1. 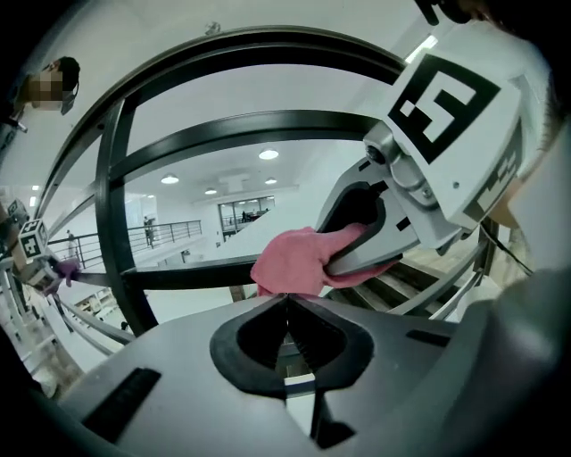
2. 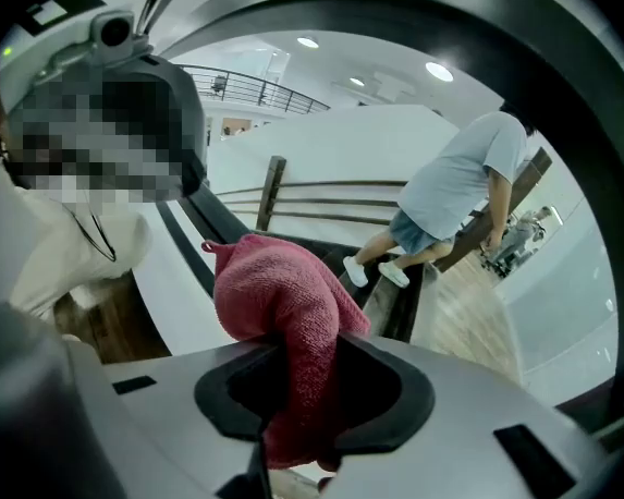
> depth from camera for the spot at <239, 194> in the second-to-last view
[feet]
About 25.3 feet
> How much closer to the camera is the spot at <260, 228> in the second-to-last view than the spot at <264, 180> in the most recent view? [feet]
1.8 feet
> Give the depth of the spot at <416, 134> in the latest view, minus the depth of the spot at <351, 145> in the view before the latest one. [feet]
-5.7 feet
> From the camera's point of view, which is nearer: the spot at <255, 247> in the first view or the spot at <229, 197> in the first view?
The spot at <255, 247> in the first view
